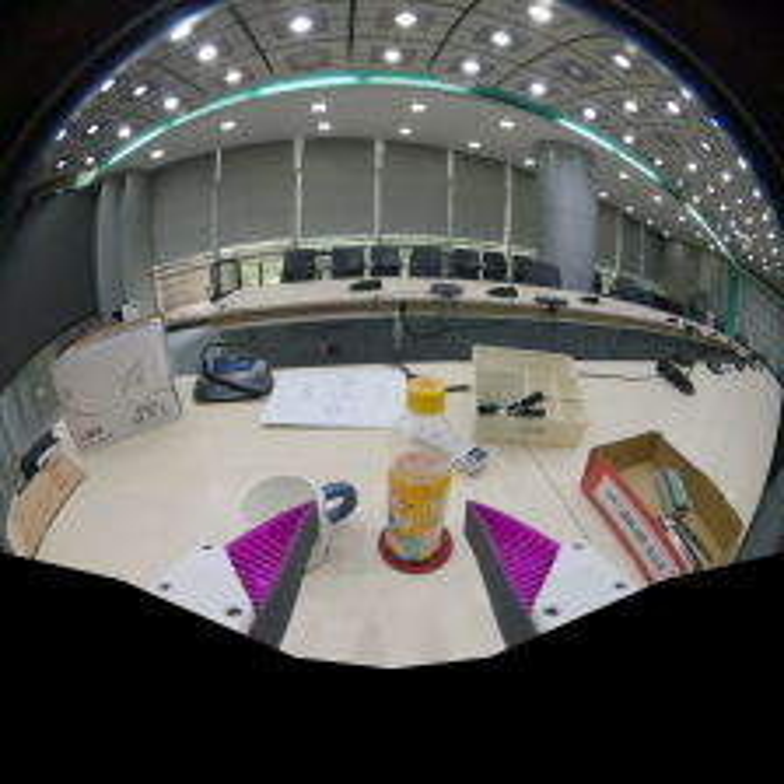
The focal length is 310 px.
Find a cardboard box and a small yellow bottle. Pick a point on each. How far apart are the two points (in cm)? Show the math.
Cardboard box: at (617, 481), depth ≈ 31.7 cm
Small yellow bottle: at (421, 474), depth ≈ 24.6 cm
Gap across the image ≈ 28.7 cm
Depth gap = 31.7 − 24.6 = 7.1 cm
Total distance = √(gap across the image² + depth gap²) = √(28.7² + 7.1²) = 29.6 cm
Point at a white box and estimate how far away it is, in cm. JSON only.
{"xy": [505, 376], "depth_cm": 55.2}
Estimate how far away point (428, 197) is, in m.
4.713
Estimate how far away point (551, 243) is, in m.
3.671
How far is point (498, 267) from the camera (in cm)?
552.0
